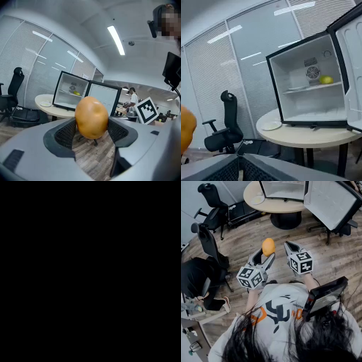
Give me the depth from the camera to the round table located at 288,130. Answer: about 67.8 centimetres
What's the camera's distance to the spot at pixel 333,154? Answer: about 123.6 centimetres
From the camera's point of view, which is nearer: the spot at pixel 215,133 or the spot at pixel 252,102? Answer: the spot at pixel 215,133
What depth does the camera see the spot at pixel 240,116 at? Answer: about 178.7 centimetres
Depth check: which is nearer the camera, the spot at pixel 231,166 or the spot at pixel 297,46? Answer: the spot at pixel 231,166
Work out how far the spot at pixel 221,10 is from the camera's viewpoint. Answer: about 172.8 centimetres
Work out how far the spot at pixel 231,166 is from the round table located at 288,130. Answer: about 63.8 centimetres
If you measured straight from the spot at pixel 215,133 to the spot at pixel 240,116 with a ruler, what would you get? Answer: about 68.1 centimetres
